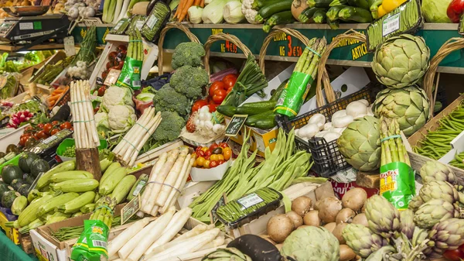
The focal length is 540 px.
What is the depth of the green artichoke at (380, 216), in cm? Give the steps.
Endpoints: (382, 196), (382, 237)
Physical size ~ 16.0 cm
Size in the image = 237 - 196 = 41 px
Distance from the camera = focal length * physical size / size in the image = 540 * 16.0 / 41 = 210.7 cm
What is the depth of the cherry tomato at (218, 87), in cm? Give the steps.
Endpoints: (208, 91), (225, 85)
Physical size ~ 15.1 cm
Size in the image = sqrt((225 - 208)**2 + (91 - 85)**2) = 18 px
Distance from the camera = focal length * physical size / size in the image = 540 * 15.1 / 18 = 453.0 cm
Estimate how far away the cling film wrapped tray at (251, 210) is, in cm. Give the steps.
Endpoints: (211, 212), (282, 197)
Physical size ~ 40.0 cm
Size in the image = sqrt((282 - 211)**2 + (212 - 197)**2) = 73 px
Distance from the camera = focal length * physical size / size in the image = 540 * 40.0 / 73 = 295.9 cm
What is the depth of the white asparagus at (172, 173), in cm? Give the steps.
Endpoints: (188, 149), (156, 205)
Physical size ~ 41.7 cm
Size in the image = sqrt((188 - 156)**2 + (205 - 149)**2) = 64 px
Distance from the camera = focal length * physical size / size in the image = 540 * 41.7 / 64 = 351.8 cm
